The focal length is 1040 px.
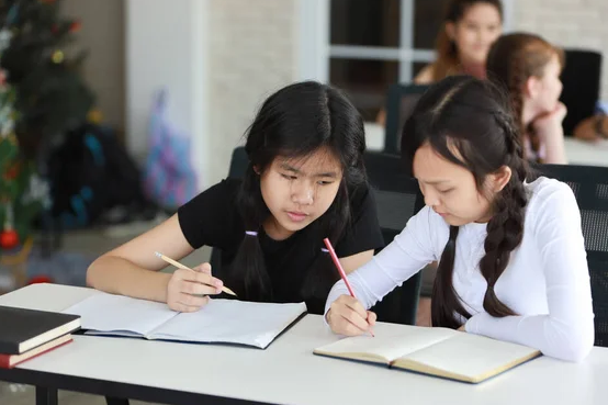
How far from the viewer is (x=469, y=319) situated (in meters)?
1.79

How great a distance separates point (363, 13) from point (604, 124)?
1941mm

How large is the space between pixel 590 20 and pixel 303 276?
3.16 metres

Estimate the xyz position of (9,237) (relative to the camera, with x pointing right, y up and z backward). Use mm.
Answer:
(-1210, -144, -4292)

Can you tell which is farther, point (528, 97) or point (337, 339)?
point (528, 97)

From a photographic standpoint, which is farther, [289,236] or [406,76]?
[406,76]

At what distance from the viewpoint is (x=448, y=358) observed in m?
1.57

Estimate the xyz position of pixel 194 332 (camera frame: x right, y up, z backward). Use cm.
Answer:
(-18, -21, -173)

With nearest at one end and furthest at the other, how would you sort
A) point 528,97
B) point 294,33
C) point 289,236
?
point 289,236 → point 528,97 → point 294,33

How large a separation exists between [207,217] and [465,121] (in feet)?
2.12

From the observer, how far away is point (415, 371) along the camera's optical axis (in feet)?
5.10

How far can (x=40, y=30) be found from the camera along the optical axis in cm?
477

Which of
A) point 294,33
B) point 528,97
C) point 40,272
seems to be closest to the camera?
point 528,97

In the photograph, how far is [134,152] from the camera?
5703mm

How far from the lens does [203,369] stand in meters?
1.57

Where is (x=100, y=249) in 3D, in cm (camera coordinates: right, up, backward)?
(-97, -22, -497)

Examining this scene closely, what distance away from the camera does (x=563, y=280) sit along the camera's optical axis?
164 centimetres

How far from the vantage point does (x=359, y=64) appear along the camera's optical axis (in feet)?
17.9

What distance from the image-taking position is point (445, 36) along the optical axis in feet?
13.6

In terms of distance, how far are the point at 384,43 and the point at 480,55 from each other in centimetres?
139

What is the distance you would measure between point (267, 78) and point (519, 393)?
425cm

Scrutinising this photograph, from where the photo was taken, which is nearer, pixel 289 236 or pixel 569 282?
pixel 569 282

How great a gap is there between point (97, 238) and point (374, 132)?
6.14 ft
